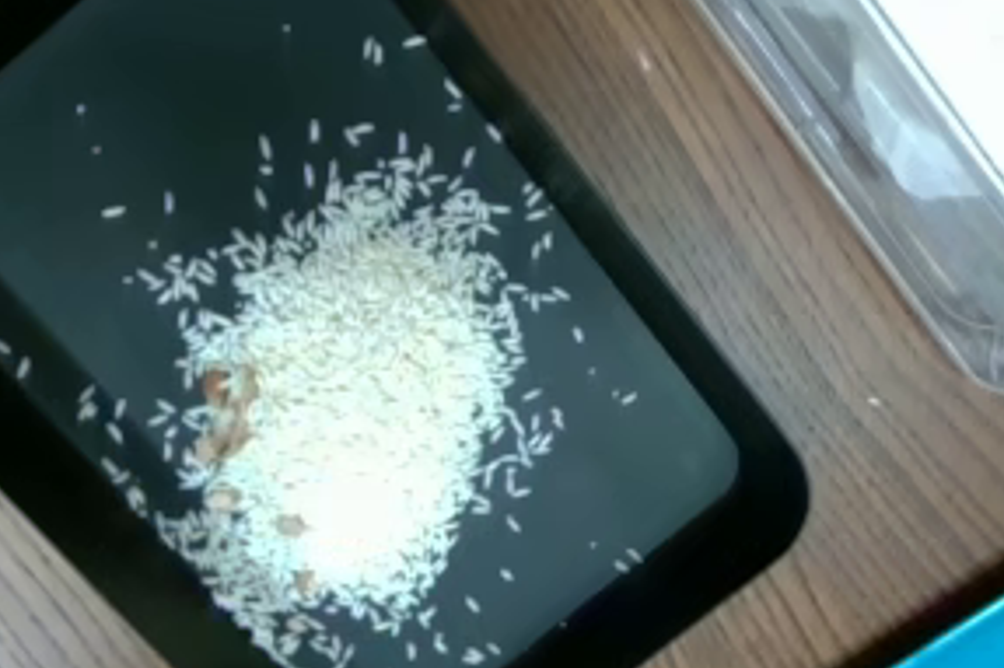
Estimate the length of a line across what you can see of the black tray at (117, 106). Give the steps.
True size ~ 20.5 cm
Edge pixels: (46, 530), (543, 132)
Size in pixels = sqrt((543 - 46)**2 + (530 - 132)**2) = 637 px
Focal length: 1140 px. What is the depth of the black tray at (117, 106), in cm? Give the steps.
Distance from the camera = focal length * true size / size in pixels = 1140 * 20.5 / 637 = 36.7 cm
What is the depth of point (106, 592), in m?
0.375
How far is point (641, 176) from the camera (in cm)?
36.2
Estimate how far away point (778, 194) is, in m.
0.366
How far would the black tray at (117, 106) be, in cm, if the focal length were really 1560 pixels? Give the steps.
Distance from the camera = focal length * true size / size in pixels = 1560 * 20.5 / 637 = 50.2 cm
